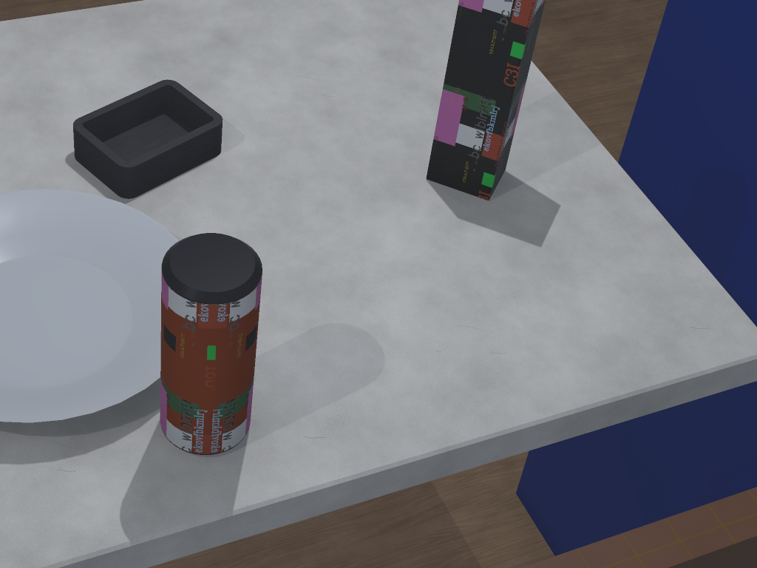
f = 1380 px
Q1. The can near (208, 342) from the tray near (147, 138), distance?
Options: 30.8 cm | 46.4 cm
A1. 30.8 cm

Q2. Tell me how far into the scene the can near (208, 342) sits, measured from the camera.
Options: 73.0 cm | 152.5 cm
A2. 73.0 cm

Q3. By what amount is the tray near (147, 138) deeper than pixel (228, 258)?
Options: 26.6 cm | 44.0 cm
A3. 26.6 cm

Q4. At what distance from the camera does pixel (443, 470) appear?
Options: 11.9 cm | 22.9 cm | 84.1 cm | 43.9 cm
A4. 84.1 cm

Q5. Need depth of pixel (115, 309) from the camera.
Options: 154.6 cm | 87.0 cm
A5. 87.0 cm

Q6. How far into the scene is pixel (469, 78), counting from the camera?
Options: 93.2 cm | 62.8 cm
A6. 93.2 cm

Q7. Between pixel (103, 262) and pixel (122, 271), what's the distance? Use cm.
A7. 1.6 cm

